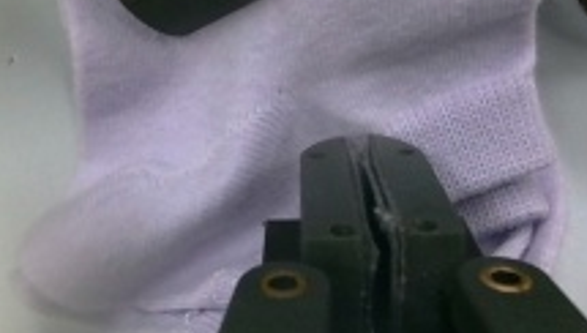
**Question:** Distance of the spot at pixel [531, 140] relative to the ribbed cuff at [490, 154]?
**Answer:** 0.6 centimetres

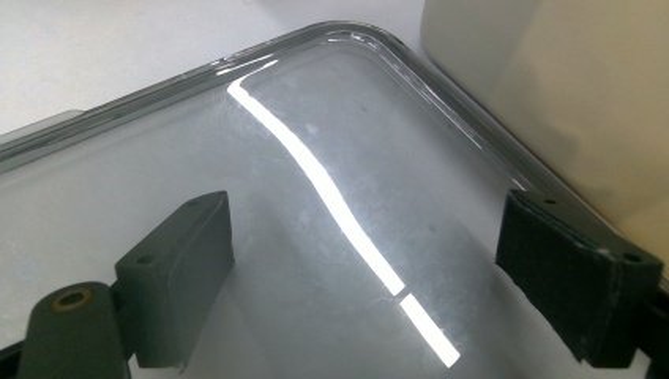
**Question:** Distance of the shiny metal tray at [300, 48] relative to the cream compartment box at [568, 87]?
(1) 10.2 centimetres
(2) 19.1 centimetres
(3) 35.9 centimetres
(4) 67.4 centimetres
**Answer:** 1

